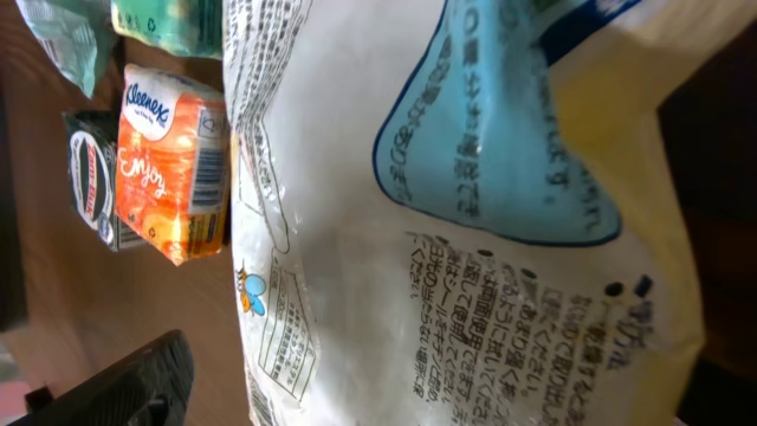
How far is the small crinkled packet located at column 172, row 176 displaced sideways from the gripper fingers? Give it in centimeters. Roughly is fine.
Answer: left by 8 centimeters
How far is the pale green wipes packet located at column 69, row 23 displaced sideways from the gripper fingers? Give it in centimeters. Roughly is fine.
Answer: left by 15 centimeters
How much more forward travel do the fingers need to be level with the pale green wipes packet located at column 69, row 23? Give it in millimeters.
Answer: 136 millimeters
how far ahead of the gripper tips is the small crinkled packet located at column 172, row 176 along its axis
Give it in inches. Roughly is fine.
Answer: 3 inches
